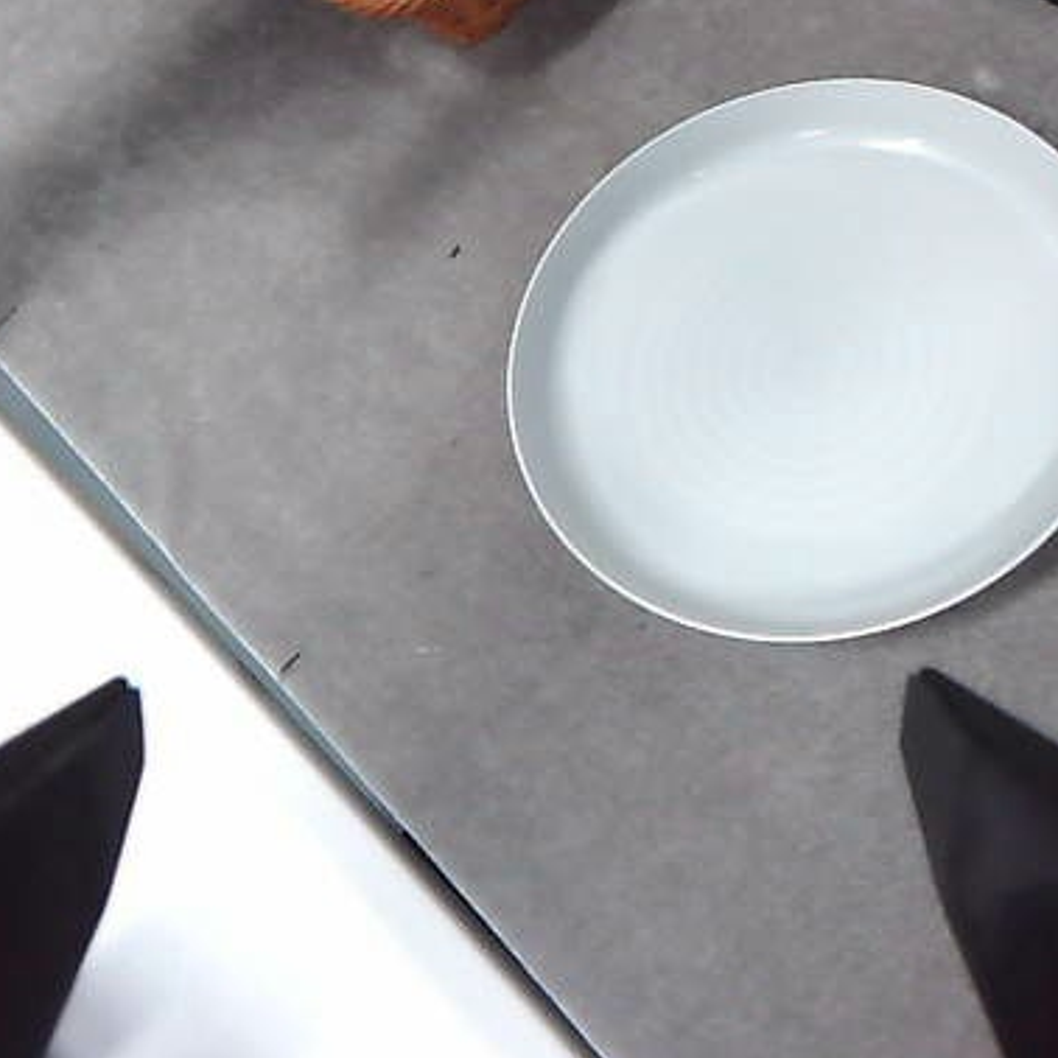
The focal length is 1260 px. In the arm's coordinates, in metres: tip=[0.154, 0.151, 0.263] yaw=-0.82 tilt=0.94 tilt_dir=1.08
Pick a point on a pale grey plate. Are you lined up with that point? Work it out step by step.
Pale grey plate: pixel (829, 356)
Going straight down, the gripper lands at: (904, 958)
Offset right in the picture ≈ 0.003 m
Offset up in the picture ≈ 0.168 m
Picture right, in the arm's axes = (cos(yaw), sin(yaw)) = (cos(-0.82), sin(-0.82)) = (0.682, -0.731)
Picture up, in the arm's axes = (-sin(yaw), cos(yaw)) = (0.731, 0.682)
Move = offset right × picture right + offset up × picture up = 0.003 × (0.682, -0.731) + 0.168 × (0.731, 0.682) = (0.125, 0.112) m
Target = tip + move = (0.154, 0.151) + (0.125, 0.112) = (0.279, 0.263) m
Distance to move = √(0.125² + 0.112²) = 0.168 m
Lined up (within 0.02 m)? 0.168 ≥ 0.02, so no
